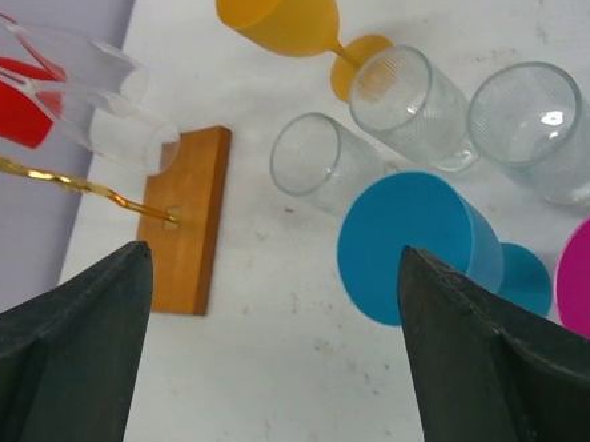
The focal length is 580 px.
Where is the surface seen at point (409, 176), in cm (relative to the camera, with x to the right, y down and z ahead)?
(6.4, -2.5, 32.4)

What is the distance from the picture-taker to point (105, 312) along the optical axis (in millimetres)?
110

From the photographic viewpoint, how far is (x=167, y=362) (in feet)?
2.11

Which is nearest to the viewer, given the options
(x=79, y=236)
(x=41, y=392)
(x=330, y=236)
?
(x=41, y=392)

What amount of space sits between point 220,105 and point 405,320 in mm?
588

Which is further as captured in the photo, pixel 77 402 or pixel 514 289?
pixel 514 289

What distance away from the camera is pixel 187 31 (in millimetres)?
775

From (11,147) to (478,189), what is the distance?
2.012 ft

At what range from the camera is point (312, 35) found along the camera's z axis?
469mm

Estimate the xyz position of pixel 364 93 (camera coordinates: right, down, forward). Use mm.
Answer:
(51, -94, 424)

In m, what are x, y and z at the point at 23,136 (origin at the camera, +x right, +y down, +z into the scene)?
(-0.282, -0.088, 0.589)

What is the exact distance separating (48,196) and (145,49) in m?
0.25

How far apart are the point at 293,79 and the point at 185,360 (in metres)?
0.33

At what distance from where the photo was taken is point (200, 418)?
1.954ft

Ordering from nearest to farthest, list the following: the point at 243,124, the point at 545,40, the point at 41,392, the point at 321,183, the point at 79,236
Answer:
the point at 41,392 → the point at 321,183 → the point at 545,40 → the point at 243,124 → the point at 79,236

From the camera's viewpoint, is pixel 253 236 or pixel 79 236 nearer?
pixel 253 236

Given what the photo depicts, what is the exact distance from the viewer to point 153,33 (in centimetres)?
82.4

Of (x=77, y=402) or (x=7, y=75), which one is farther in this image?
(x=7, y=75)

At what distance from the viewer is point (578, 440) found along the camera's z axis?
2.45 inches

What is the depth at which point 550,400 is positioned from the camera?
2.69 inches

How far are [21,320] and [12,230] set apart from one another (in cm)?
76.6

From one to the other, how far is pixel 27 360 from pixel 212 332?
1.795 feet

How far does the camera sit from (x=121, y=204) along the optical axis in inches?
23.43
